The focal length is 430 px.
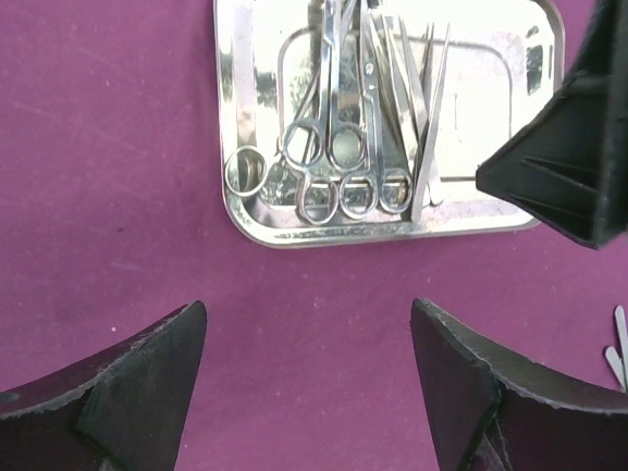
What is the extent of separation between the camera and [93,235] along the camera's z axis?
223 mm

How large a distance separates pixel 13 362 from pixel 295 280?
0.490ft

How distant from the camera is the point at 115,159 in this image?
0.731 ft

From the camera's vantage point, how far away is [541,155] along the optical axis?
0.184 meters

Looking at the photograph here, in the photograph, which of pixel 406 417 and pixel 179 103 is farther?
pixel 406 417

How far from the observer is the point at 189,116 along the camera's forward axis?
0.232m

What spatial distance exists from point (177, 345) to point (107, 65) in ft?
0.546

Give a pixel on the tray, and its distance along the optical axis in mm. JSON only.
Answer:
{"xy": [489, 69], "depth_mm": 290}

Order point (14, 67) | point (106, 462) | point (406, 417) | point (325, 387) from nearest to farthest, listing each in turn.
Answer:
1. point (106, 462)
2. point (14, 67)
3. point (325, 387)
4. point (406, 417)

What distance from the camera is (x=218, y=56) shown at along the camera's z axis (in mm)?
231

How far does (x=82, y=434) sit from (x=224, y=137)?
7.31 inches

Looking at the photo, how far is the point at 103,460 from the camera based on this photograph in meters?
0.080

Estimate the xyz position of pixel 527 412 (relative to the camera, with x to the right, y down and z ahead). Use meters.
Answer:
(0.033, 0.028, 0.064)

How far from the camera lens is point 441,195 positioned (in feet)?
0.937

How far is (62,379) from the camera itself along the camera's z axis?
0.085 m

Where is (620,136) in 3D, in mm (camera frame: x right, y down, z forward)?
(107, -35, 142)

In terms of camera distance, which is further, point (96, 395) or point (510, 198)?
point (510, 198)

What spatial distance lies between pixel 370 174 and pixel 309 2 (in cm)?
10.7
